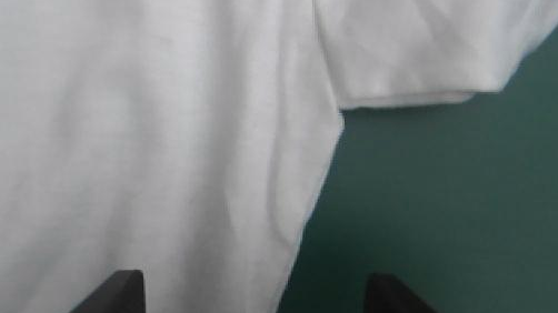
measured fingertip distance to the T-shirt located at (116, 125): 2.5 in
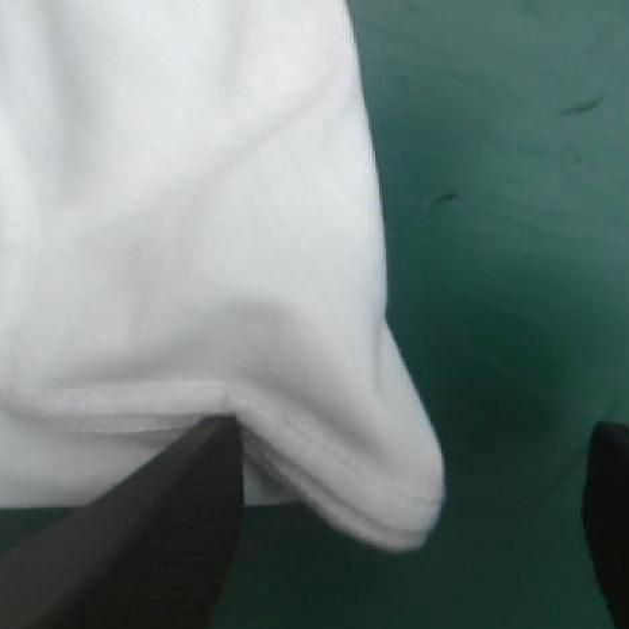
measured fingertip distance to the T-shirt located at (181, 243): 2.3 in
